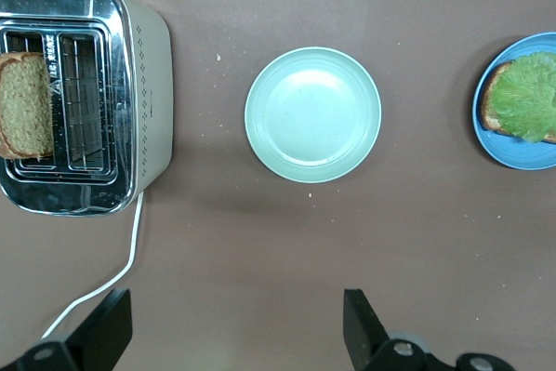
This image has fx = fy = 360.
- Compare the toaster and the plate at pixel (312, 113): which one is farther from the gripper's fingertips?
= plate
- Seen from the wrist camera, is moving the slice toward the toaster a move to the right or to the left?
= right
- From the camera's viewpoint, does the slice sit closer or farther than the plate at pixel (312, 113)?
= closer
